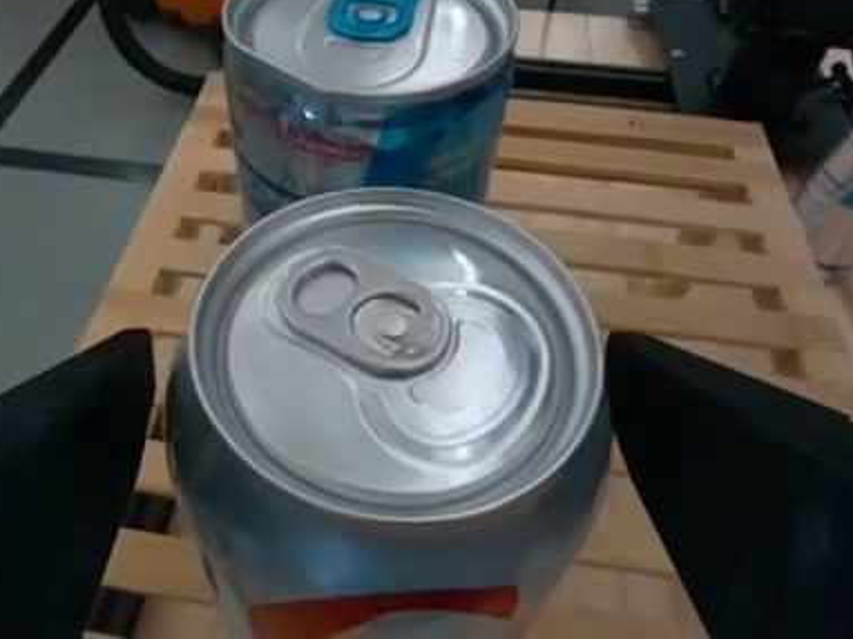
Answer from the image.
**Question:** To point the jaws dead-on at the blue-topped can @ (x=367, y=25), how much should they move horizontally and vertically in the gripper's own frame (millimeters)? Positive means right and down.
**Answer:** (-4, -48)

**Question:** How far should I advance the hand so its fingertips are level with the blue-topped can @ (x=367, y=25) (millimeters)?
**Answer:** 32

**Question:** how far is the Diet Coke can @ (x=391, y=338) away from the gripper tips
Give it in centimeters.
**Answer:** 2

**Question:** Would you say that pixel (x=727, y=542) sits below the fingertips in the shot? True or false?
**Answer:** True.

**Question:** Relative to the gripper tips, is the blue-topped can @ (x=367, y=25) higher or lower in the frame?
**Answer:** Higher.

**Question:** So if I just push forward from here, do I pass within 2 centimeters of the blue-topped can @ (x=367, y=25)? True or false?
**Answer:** False.

